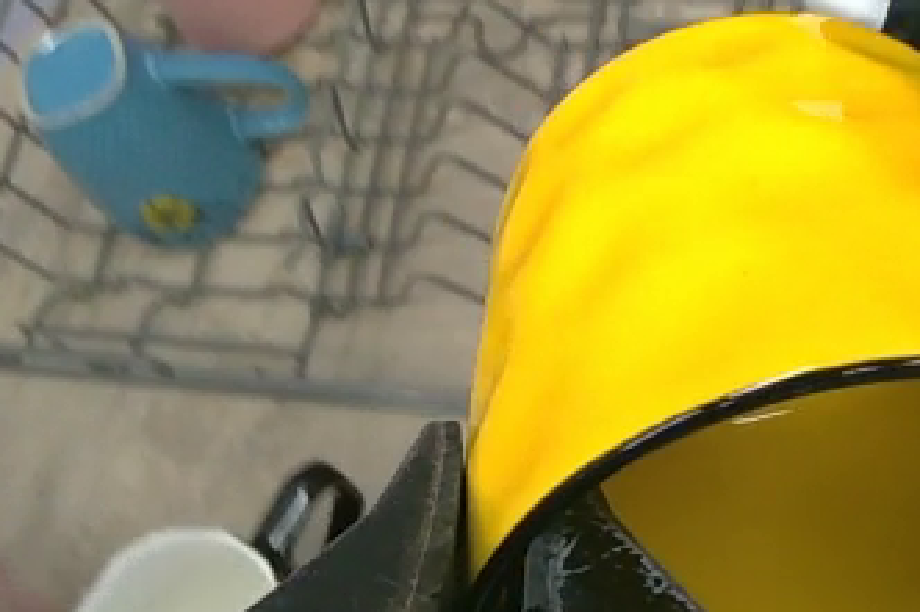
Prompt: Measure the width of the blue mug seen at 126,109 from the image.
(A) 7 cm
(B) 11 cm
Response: (B) 11 cm

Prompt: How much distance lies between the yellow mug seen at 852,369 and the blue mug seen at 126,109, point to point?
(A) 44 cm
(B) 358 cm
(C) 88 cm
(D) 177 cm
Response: (A) 44 cm

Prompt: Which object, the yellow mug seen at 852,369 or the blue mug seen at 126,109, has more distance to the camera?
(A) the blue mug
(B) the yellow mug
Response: (A) the blue mug

